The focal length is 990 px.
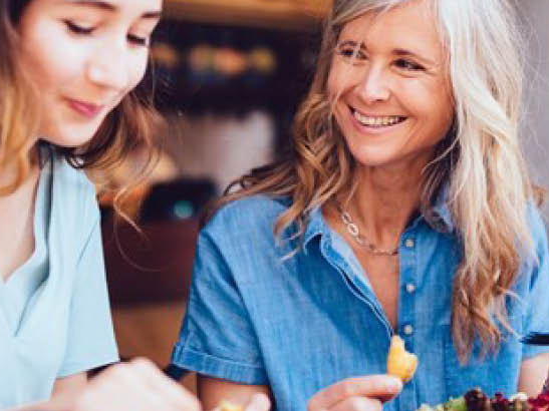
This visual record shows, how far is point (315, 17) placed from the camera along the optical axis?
1.84 metres

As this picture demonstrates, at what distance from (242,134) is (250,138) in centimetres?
8

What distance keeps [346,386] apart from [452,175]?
1.98 ft

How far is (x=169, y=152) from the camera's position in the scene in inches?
291

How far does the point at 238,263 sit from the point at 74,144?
562 mm

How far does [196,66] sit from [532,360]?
17.6 ft

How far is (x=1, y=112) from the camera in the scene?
3.43 ft

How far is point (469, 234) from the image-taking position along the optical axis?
1660 millimetres

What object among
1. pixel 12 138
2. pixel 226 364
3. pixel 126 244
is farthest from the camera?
pixel 126 244

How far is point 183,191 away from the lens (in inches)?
269

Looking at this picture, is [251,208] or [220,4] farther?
[220,4]

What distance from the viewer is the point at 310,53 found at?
74.3 inches

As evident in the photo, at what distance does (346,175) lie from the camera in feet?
5.67

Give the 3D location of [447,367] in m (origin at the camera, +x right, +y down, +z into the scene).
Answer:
(0.28, 0.27, 1.67)

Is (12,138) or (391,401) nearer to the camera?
(12,138)

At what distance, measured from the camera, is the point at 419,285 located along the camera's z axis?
1.68m

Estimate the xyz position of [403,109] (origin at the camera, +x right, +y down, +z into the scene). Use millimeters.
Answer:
(198, -147, 1546)

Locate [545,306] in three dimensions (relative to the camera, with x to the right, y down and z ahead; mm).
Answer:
(468, 175, 1770)

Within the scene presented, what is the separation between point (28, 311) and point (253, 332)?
499 millimetres

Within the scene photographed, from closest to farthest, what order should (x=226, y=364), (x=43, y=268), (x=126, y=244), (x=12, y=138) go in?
(x=12, y=138) < (x=43, y=268) < (x=226, y=364) < (x=126, y=244)

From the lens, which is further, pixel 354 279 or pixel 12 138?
pixel 354 279

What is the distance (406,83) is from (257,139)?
252 inches

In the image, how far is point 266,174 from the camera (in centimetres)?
183
